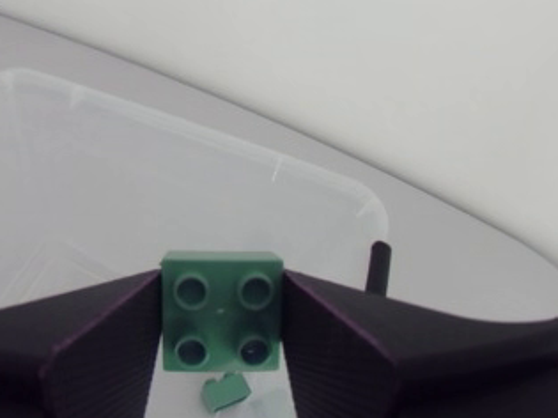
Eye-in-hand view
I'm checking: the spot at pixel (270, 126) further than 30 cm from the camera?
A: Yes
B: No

A

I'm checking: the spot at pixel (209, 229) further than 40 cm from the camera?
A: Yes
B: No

B

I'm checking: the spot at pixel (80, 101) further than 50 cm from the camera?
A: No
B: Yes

A

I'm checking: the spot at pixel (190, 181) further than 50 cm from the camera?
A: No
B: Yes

A

